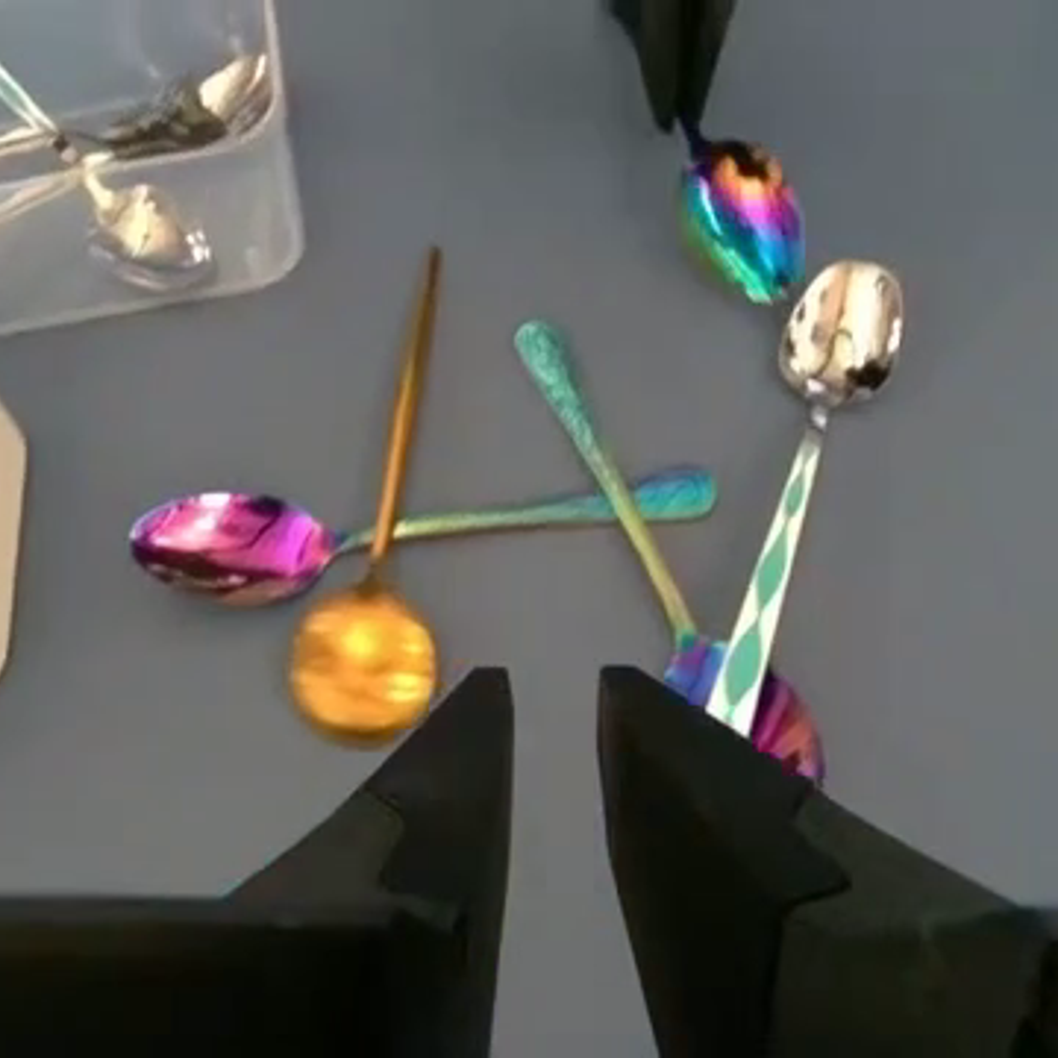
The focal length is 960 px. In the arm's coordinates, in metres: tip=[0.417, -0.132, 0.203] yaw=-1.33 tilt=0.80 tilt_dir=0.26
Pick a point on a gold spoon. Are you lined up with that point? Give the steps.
Gold spoon: pixel (386, 501)
Going straight down, the gripper lands at: (515, 893)
Gap right in the image ≈ -0.043 m
Gap up in the image ≈ 0.134 m
Image right, in the arm's axes = (cos(yaw), sin(yaw)) = (cos(-1.33), sin(-1.33)) = (0.238, -0.971)
Image up, in the arm's axes = (-sin(yaw), cos(yaw)) = (0.971, 0.238)
Move = gap right × image right + gap up × image up = -0.043 × (0.238, -0.971) + 0.134 × (0.971, 0.238) = (0.120, 0.074) m
New position = tip + move = (0.417, -0.132) + (0.120, 0.074) = (0.537, -0.058) m
Distance to move = √(0.120² + 0.074²) = 0.141 m
Lined up (within 0.02 m)? 0.141 ≥ 0.02, so no
